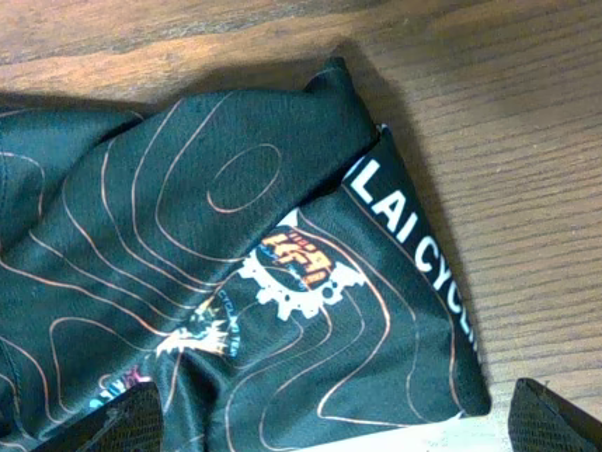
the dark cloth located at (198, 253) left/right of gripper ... left
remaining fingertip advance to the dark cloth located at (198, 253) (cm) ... 9.7
